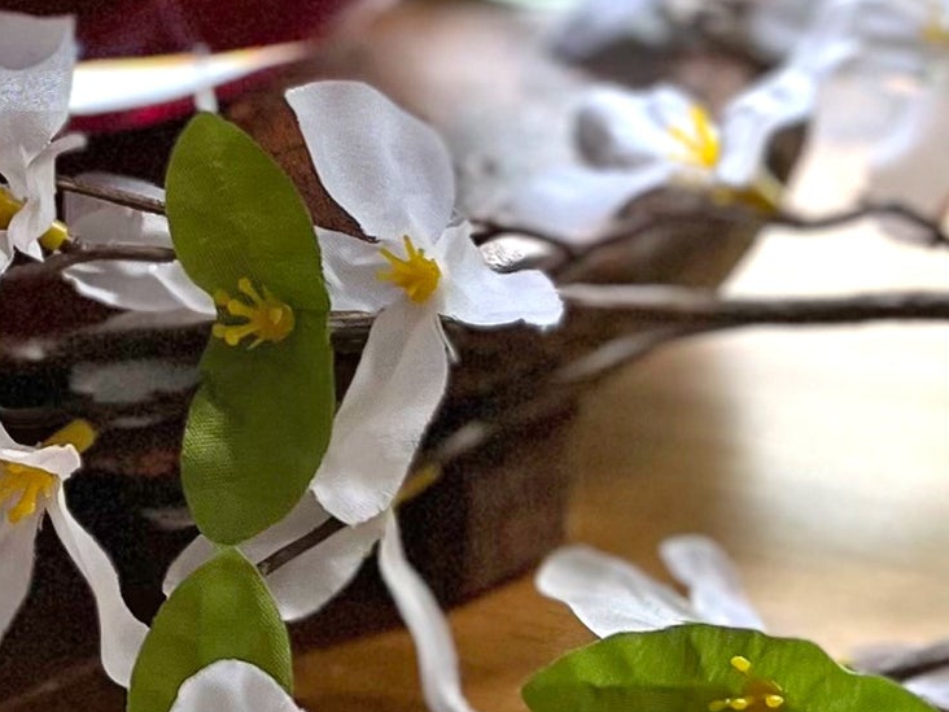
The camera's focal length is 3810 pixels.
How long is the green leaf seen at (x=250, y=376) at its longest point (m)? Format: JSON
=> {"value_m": 0.041}
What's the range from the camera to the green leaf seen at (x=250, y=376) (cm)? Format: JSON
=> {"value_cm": 39.0}
